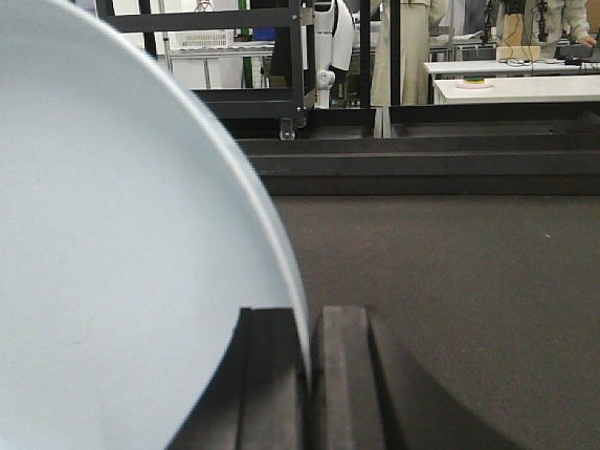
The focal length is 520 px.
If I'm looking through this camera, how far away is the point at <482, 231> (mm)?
837mm
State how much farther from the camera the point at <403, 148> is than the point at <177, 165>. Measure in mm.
1102mm
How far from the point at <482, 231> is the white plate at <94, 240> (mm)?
775mm
